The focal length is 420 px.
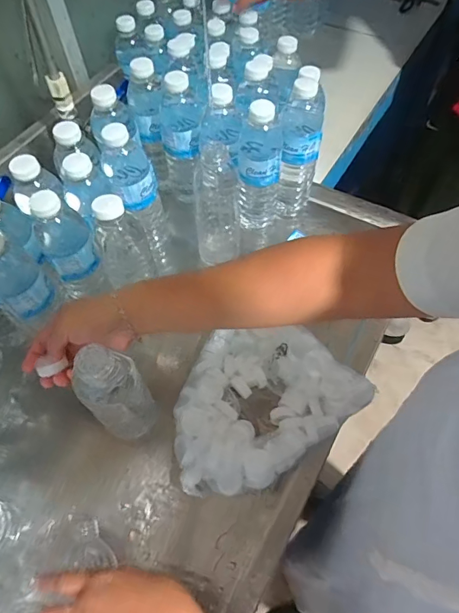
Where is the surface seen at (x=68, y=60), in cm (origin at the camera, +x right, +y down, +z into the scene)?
(-27.1, -41.4, 71.0)

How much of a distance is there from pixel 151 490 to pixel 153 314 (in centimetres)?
21.7

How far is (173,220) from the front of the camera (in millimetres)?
755

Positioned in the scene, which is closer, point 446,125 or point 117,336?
point 117,336

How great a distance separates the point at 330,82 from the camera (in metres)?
1.009

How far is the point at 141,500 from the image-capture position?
0.486 m

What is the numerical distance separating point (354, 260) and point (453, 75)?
70.5 cm

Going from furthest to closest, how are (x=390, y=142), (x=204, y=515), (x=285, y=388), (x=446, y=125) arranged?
(x=390, y=142)
(x=446, y=125)
(x=285, y=388)
(x=204, y=515)

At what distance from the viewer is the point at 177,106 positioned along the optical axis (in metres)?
0.591

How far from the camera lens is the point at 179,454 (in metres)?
0.492

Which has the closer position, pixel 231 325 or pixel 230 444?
pixel 231 325

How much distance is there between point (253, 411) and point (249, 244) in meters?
0.267

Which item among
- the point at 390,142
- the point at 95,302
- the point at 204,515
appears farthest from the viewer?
the point at 390,142

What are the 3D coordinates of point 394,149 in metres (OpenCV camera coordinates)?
(0.393, -0.372, 1.000)

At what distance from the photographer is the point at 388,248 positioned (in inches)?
14.14

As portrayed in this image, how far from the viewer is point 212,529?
18.45 inches

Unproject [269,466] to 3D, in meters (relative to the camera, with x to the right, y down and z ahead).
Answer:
(0.045, 0.178, 0.468)

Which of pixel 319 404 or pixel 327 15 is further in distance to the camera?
pixel 327 15

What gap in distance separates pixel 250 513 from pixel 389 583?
22.0 cm

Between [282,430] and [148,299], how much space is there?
22.0cm

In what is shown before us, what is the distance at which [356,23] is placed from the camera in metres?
1.088

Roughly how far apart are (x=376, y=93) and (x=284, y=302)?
2.875 feet

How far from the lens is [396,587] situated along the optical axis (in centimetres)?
26.9
